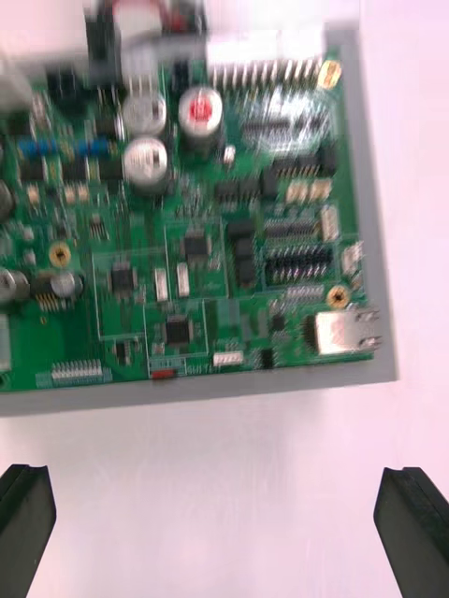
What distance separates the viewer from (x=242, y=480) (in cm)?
28.7

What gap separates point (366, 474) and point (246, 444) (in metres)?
0.095

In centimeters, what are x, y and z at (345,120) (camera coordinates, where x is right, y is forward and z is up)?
(5.5, 15.8, 7.8)

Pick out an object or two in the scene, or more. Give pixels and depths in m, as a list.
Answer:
- board (186, 234): 0.161 m

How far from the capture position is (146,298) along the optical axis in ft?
0.528

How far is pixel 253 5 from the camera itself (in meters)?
0.320

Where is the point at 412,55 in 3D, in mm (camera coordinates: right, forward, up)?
(166, 311, 210)

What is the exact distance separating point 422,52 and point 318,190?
0.261 meters

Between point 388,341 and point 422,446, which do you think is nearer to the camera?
point 388,341

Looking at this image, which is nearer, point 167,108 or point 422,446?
point 167,108

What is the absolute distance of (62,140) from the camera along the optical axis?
16.2 cm

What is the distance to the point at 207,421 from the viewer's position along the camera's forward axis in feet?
0.947

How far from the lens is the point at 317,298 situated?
0.157 m

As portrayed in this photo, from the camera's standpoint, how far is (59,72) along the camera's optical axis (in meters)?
0.158

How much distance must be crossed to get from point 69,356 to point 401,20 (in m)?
0.380

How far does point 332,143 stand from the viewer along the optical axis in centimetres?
15.7

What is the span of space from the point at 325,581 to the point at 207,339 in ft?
0.803
